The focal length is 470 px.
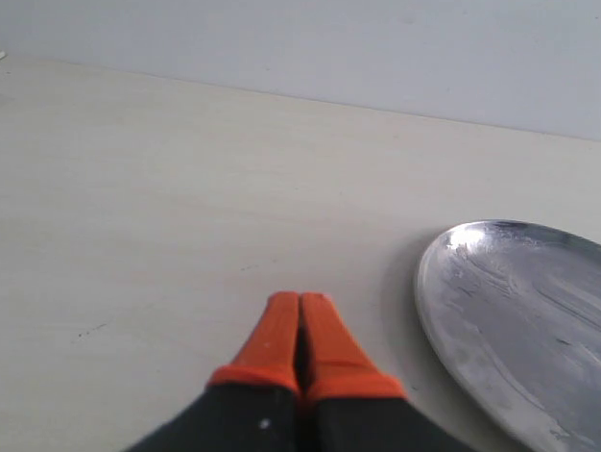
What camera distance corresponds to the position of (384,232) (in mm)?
427

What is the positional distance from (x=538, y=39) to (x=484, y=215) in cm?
27.0

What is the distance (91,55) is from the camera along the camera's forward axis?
0.601m

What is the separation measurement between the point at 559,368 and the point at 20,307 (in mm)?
355

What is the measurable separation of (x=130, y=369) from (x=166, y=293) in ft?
0.202

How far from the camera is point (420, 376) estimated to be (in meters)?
0.310

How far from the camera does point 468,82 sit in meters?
0.621

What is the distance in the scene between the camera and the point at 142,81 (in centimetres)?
60.7

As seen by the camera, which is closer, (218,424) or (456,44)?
(218,424)

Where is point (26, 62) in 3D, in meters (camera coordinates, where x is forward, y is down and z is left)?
(0.597, -0.207, 0.348)

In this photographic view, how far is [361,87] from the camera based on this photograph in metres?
0.628

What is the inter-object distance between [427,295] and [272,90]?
38.5 centimetres

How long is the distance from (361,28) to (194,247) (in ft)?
1.195

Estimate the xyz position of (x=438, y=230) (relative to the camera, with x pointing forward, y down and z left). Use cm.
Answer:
(44.2, 0.4, -12.8)

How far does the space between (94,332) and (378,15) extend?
1.545ft

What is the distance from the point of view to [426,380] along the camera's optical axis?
309 millimetres

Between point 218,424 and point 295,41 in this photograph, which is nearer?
point 218,424

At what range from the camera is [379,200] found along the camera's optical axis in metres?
0.468

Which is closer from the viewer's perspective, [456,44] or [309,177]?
[309,177]

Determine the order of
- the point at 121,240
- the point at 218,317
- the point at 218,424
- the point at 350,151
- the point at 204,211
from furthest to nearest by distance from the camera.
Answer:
the point at 350,151
the point at 204,211
the point at 121,240
the point at 218,317
the point at 218,424

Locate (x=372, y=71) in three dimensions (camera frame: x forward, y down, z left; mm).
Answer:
(611, -202, -94)

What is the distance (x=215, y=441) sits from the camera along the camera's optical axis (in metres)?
0.061

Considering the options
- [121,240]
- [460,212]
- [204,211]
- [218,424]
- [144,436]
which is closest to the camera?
[218,424]
